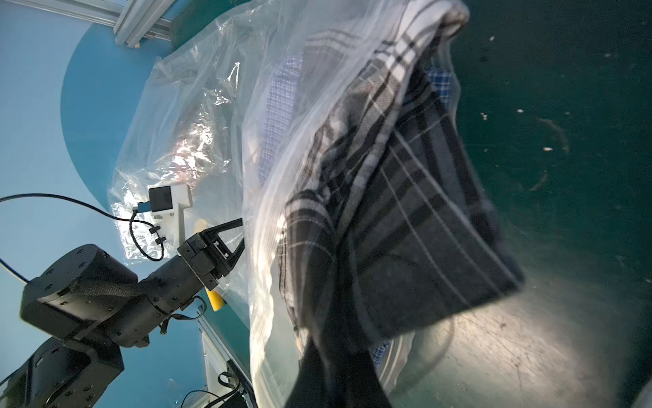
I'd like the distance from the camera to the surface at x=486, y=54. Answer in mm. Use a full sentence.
In camera coordinates, the surface at x=486, y=54 has a depth of 146 mm.
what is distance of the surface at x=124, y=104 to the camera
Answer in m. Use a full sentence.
In camera coordinates, the surface at x=124, y=104 has a depth of 0.516 m.
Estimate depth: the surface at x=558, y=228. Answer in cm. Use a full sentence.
Along the camera's viewing axis, the surface at x=558, y=228 is 13.6 cm out.
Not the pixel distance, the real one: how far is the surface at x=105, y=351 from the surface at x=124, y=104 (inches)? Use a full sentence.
Measured in 3D, the distance from the surface at x=105, y=351 to the surface at x=124, y=104 is 19.4 in.
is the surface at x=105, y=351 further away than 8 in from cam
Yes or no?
Yes
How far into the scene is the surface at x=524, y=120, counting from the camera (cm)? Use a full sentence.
The distance from the camera to the surface at x=524, y=120 is 13.9 cm.
